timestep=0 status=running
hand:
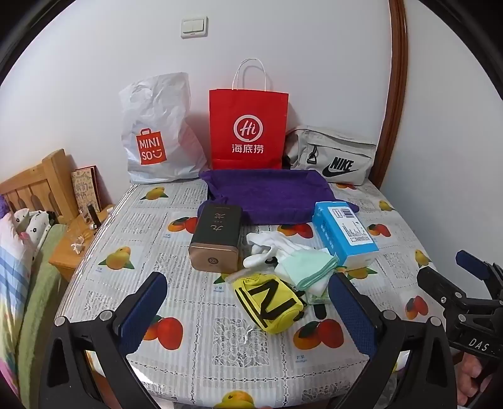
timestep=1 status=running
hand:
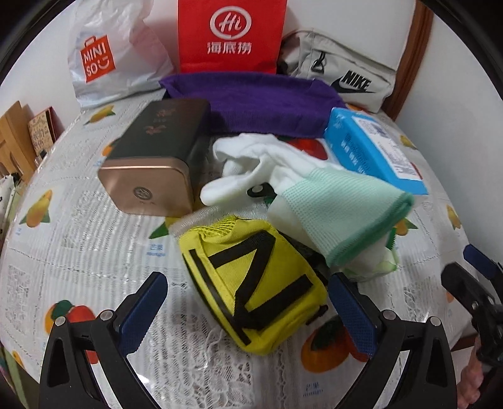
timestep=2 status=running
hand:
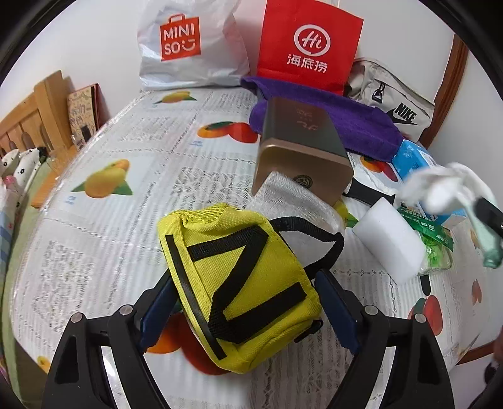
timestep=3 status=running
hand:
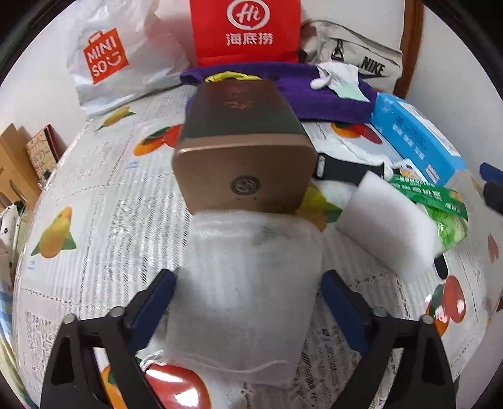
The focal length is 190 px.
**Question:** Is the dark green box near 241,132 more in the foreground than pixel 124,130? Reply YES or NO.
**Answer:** YES.

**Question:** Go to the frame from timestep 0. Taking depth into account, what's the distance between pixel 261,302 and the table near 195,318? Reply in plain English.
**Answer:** Roughly 104 millimetres in a straight line.

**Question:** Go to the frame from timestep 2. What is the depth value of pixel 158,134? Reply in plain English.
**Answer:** Approximately 231 millimetres.

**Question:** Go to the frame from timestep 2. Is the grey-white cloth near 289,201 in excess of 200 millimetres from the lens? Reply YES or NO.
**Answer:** NO.

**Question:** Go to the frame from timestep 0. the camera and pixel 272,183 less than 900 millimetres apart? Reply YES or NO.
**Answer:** YES.

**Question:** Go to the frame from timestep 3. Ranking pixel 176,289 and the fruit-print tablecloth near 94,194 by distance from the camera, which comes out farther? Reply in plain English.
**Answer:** the fruit-print tablecloth near 94,194

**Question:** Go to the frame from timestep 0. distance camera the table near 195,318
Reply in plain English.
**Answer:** Maybe 261 millimetres.

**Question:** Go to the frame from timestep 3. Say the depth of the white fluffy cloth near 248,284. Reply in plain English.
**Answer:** Somewhere near 114 millimetres.

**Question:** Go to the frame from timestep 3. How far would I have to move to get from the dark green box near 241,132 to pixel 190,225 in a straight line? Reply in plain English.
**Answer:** Somewhere around 76 millimetres.

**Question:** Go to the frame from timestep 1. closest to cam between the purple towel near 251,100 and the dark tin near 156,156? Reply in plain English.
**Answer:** The dark tin sits closer.

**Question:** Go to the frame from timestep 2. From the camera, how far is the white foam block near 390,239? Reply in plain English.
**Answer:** It's roughly 142 millimetres from the lens.

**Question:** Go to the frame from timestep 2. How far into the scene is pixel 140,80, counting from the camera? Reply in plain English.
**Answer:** Its depth is about 324 millimetres.

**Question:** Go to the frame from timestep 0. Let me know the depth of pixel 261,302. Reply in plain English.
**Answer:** 269 millimetres or so.

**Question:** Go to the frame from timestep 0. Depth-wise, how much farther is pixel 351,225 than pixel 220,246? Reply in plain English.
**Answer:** Pixel 351,225 sits 63 millimetres further back.

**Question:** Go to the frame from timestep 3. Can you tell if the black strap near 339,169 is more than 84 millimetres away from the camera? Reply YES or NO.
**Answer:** YES.

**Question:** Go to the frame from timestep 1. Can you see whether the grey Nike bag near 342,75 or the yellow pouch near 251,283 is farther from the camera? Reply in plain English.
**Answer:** The grey Nike bag lies farther out.

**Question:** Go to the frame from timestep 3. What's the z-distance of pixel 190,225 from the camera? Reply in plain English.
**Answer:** Somewhere near 136 millimetres.

